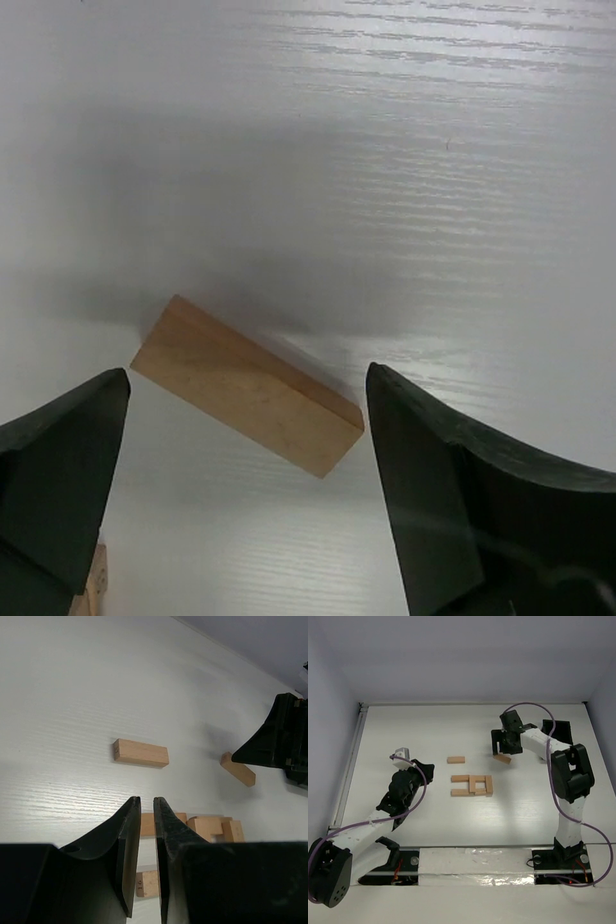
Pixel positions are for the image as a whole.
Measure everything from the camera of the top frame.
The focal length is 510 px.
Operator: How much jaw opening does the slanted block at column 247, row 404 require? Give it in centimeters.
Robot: Approx. 2.7 centimetres.
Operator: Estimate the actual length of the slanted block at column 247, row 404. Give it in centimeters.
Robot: Approx. 7.4 centimetres.
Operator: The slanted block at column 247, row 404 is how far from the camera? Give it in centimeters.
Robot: Approx. 16.3 centimetres.
